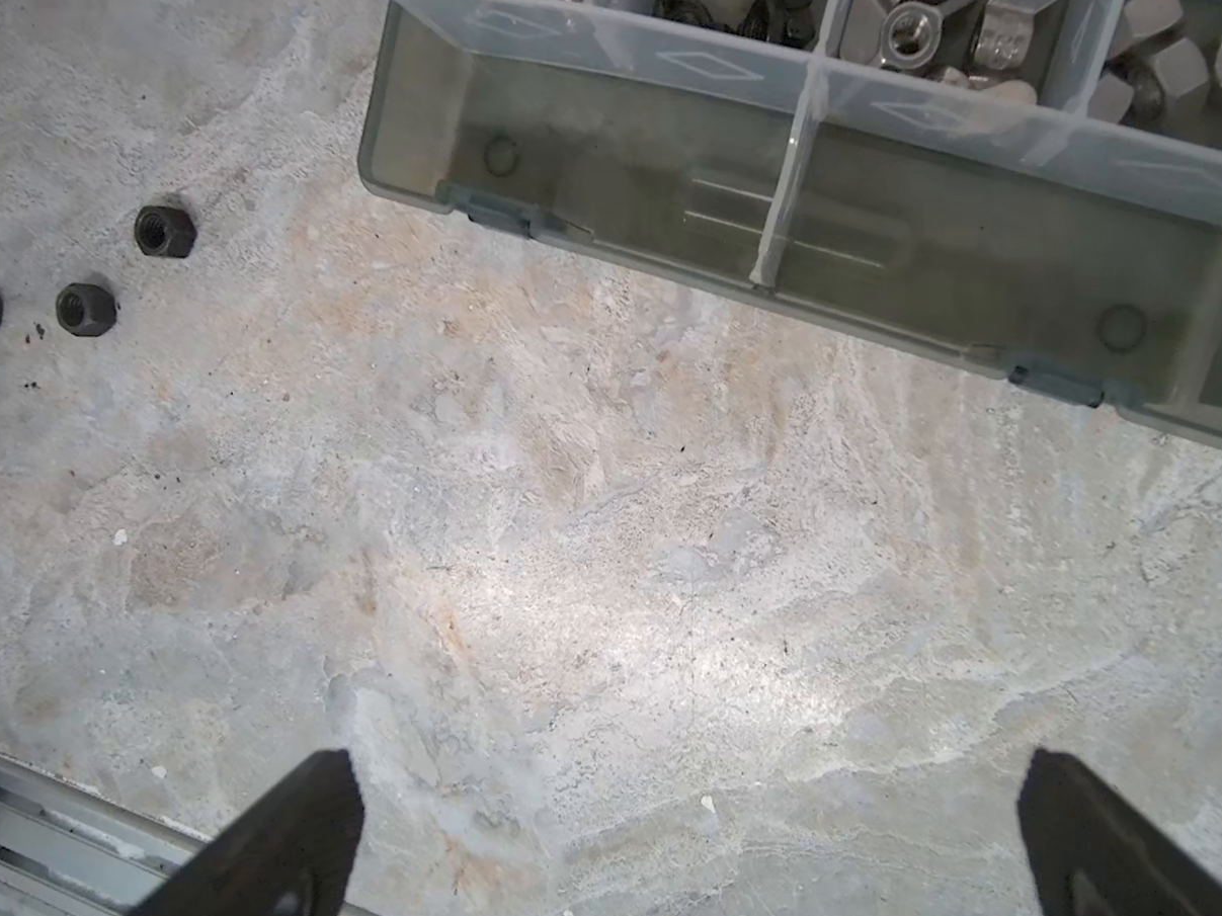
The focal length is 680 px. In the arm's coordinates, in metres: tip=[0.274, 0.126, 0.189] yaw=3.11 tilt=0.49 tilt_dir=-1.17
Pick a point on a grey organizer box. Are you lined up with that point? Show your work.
Grey organizer box: at (1053, 248)
Spot straight below the gripper: (776, 525)
Gap right in the image ≈ 0.097 m
Gap up in the image ≈ 0.096 m
Image right, in the arm's axes = (cos(yaw), sin(yaw)) = (cos(3.11), sin(3.11)) = (-1.000, 0.032)
Image up, in the arm's axes = (-sin(yaw), cos(yaw)) = (-0.032, -1.000)
Move = gap right * image right + gap up * image up = 0.097 * (-1.000, 0.032) + 0.096 * (-0.032, -1.000) = (-0.100, -0.093) m
New position = tip + move = (0.274, 0.126) + (-0.100, -0.093) = (0.174, 0.033) m
Length of the move = sqrt((-0.100)^2 + (-0.093)^2) = 0.137 m
Lined up (within 0.02 m)? 0.137 >= 0.02, so no
